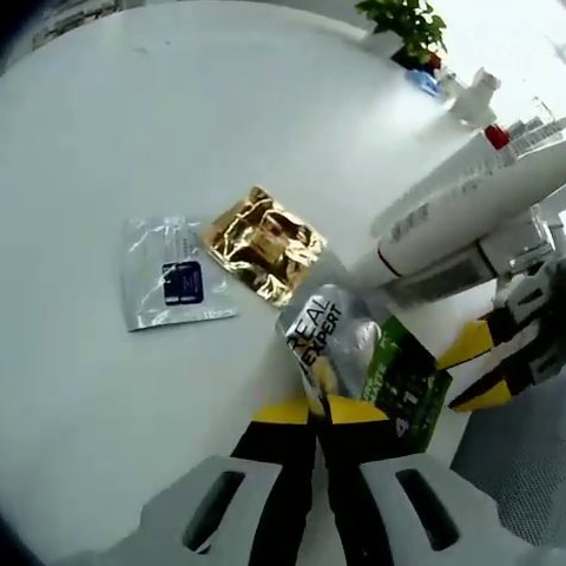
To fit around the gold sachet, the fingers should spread 61mm.
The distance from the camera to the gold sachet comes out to 144mm.
